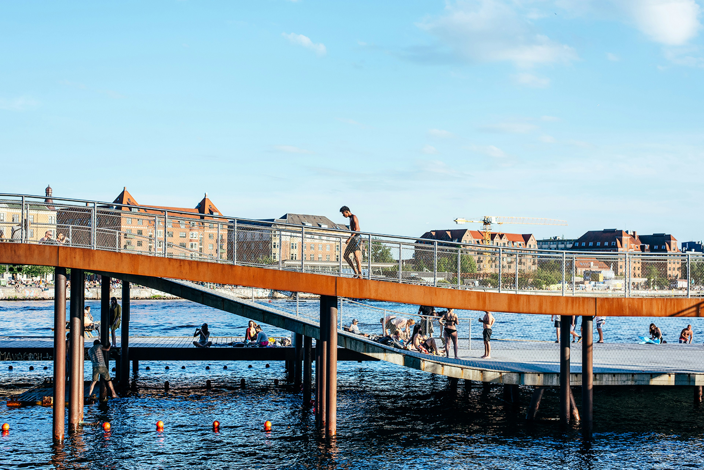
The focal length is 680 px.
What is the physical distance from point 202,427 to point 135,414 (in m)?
2.84

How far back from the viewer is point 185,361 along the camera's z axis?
119 feet

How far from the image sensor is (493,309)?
738 inches

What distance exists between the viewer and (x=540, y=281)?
19.5 metres

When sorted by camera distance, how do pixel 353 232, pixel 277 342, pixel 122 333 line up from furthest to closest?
pixel 277 342, pixel 122 333, pixel 353 232

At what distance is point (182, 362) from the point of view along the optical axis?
35.5 meters

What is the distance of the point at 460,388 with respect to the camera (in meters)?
27.6

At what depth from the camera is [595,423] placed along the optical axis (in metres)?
21.5

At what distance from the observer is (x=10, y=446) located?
1817cm

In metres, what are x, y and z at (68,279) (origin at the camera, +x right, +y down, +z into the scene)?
(-14.99, 2.33, 35.75)

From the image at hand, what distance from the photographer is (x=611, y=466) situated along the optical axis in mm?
17062

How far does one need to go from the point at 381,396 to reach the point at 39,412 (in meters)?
12.2

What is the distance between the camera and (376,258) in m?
18.3

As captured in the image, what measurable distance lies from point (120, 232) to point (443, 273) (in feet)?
28.3

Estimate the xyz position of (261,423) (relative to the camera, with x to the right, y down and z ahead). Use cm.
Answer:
(-290, 601, 2156)

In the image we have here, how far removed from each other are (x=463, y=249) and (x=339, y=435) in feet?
21.6

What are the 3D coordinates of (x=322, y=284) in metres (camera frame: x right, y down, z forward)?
(-0.77, 1.30, 17.77)

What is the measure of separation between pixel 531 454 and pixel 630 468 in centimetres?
245

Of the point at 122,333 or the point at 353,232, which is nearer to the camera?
the point at 353,232

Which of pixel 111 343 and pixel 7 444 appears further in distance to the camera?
pixel 111 343

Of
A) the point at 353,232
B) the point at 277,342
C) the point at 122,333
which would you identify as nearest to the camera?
the point at 353,232

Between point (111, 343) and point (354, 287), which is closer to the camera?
point (354, 287)

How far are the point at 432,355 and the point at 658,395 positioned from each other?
11.2 metres
